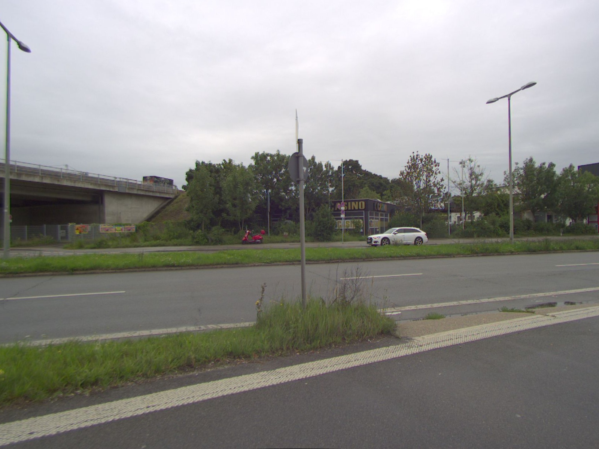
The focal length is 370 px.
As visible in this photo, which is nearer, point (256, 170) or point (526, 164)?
point (256, 170)

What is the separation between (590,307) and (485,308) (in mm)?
1747

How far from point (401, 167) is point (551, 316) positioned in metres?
36.7

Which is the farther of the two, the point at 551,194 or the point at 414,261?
the point at 551,194

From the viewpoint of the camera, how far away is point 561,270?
11.8m

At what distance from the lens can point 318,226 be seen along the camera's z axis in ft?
112

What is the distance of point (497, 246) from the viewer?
18232 millimetres

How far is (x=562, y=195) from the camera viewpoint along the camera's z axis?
4471cm

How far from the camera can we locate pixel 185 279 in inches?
404

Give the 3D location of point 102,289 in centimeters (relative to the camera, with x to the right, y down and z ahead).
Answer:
(-480, 152, 893)

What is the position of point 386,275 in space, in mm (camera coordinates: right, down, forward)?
(2590, 1481, 11026)

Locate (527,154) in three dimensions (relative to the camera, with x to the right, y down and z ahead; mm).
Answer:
(27484, -8113, 44691)

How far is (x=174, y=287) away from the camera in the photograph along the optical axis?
9180mm

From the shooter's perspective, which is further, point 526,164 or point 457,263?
point 526,164

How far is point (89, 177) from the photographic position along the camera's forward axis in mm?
46152

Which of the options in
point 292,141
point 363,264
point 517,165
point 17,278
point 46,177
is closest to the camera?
point 292,141

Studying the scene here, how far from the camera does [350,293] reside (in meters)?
5.42

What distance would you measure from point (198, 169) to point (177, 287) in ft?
97.2

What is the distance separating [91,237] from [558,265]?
36253 millimetres

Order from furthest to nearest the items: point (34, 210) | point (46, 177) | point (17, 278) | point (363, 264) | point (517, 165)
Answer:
1. point (34, 210)
2. point (517, 165)
3. point (46, 177)
4. point (363, 264)
5. point (17, 278)

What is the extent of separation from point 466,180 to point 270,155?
21931mm

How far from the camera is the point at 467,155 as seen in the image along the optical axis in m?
40.3

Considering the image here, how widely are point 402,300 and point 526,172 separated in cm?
4229
